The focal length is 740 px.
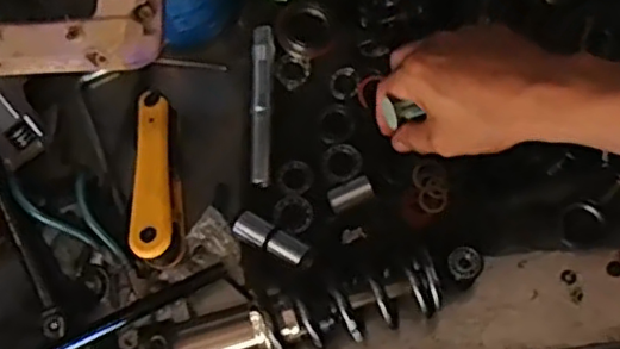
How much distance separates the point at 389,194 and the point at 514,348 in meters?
0.141

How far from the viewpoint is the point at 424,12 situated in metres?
0.577

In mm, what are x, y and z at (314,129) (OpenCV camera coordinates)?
(4, -35, 572)

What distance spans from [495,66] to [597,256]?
166 millimetres

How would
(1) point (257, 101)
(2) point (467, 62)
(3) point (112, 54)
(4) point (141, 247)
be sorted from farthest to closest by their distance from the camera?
(1) point (257, 101)
(4) point (141, 247)
(2) point (467, 62)
(3) point (112, 54)

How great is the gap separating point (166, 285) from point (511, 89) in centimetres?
27.7

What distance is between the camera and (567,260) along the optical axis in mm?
516

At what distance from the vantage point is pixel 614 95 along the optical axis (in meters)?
0.408

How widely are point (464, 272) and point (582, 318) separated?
0.092 m

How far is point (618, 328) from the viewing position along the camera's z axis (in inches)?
19.46

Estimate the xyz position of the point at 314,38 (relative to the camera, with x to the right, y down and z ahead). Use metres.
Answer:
(0.004, -0.110, 0.596)

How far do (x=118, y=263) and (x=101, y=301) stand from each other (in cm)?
3.0

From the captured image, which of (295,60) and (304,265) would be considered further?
(295,60)

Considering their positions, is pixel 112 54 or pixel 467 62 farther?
pixel 467 62

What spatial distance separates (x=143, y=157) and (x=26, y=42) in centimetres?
27.4

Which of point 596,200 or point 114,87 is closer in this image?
point 596,200

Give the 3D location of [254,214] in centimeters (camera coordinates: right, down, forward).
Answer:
(-4.1, 3.0, 54.2)

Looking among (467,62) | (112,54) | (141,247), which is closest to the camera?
(112,54)

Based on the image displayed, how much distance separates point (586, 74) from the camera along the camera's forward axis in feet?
1.390

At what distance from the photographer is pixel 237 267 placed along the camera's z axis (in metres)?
0.540

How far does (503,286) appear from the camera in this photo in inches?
20.49

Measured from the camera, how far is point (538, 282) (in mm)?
515

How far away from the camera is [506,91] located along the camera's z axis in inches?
17.20
